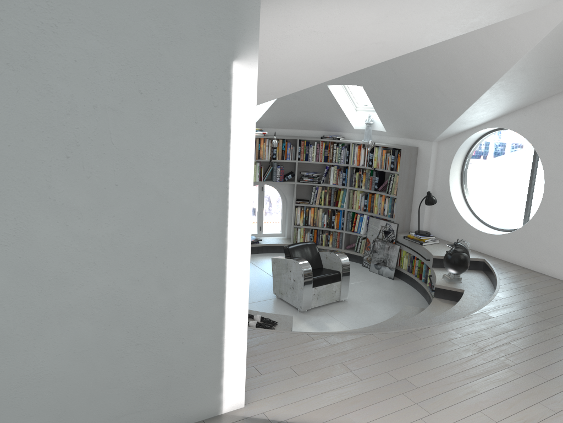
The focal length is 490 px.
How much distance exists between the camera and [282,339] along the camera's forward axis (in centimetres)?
416

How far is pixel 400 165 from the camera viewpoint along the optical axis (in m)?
7.55

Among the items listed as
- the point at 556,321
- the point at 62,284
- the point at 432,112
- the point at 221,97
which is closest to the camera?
the point at 62,284

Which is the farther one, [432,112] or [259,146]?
[259,146]

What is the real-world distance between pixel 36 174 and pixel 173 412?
164cm

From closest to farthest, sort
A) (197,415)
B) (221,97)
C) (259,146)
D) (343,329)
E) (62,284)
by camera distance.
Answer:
(62,284), (221,97), (197,415), (343,329), (259,146)

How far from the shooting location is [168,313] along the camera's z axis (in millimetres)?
2815

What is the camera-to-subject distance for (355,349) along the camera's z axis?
406 centimetres

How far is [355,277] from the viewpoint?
7653mm

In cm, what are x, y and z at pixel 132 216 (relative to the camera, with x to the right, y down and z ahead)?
(-79, 10, 259)

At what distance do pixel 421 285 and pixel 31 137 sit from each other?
6.01 m

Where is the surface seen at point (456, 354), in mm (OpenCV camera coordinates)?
(1457, 1313, 4055)

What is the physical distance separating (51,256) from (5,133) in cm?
63

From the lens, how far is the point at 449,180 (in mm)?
7357

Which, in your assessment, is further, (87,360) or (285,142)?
(285,142)

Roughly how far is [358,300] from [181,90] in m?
4.92

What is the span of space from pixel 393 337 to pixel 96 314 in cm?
269

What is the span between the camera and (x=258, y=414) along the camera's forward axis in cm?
317

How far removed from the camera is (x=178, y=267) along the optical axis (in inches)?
110

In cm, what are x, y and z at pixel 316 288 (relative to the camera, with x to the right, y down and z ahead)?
(46, 119, 636)

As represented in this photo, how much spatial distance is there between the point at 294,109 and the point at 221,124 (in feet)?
17.5

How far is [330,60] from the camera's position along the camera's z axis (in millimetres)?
3847

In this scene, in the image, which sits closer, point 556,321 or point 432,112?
point 556,321
